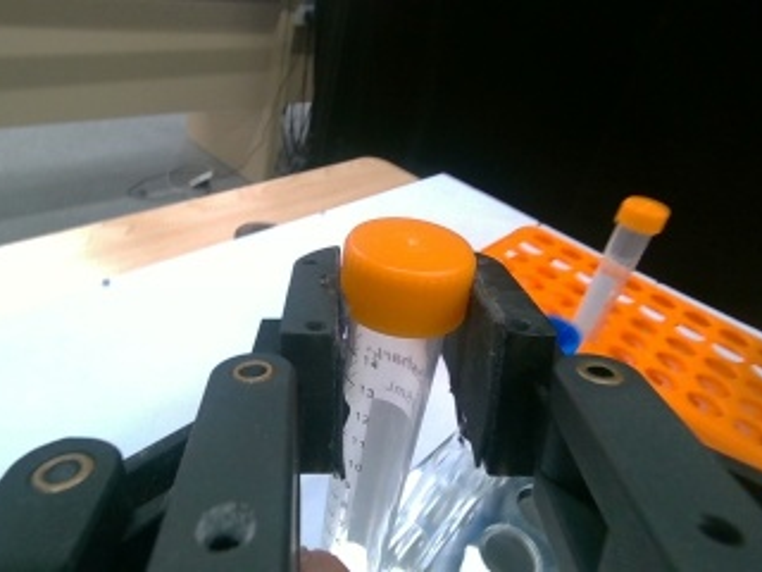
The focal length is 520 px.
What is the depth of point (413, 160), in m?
1.415
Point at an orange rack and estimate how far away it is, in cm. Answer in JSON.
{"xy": [751, 394], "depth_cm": 28.1}
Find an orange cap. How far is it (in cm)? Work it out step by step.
Location: (644, 213)
Edges: (621, 207), (666, 222)
Apparent size = √((666 - 621)² + (222 - 207)²) = 47 px
Physical size ≈ 2.2 cm
Distance = focal length · physical size / apparent size = 520 · 2.2 / 47 = 24.3 cm
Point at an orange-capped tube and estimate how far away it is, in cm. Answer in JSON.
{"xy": [394, 370], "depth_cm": 9.3}
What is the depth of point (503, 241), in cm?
37.8
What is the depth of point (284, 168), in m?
1.918
